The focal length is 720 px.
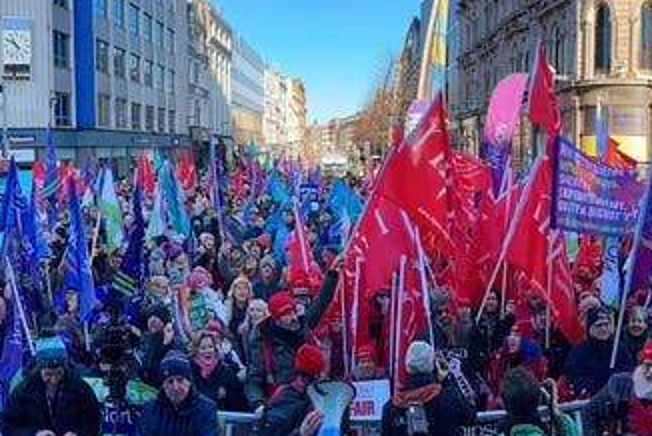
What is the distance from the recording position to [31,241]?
9.97 meters

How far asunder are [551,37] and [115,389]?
32415 millimetres

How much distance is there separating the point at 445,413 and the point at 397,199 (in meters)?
2.74

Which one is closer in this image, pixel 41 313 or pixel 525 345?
pixel 525 345

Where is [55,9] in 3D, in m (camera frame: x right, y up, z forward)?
(-14.25, 11.15, 39.48)

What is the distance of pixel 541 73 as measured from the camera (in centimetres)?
846

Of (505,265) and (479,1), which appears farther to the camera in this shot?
(479,1)

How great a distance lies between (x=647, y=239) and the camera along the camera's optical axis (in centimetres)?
793

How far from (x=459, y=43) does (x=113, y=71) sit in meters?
27.1

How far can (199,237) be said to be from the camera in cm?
1438

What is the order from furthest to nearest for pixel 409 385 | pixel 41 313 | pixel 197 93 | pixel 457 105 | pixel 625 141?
pixel 197 93 > pixel 457 105 > pixel 625 141 > pixel 41 313 > pixel 409 385

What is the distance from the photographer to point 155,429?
4603mm

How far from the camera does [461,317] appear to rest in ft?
24.0

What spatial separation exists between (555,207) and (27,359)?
16.8 ft

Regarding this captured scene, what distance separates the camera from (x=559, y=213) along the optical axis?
21.7ft

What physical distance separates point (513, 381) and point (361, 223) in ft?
10.2

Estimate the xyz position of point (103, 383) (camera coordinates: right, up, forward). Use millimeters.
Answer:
(-1760, -1311, 6073)

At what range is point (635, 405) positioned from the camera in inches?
171

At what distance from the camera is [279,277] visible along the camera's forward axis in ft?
32.4

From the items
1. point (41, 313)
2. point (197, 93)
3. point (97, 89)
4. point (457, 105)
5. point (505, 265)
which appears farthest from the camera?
point (197, 93)

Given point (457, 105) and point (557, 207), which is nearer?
point (557, 207)

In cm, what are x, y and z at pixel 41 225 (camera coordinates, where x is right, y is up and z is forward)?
(-433, -9, 1162)

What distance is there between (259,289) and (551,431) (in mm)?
5846
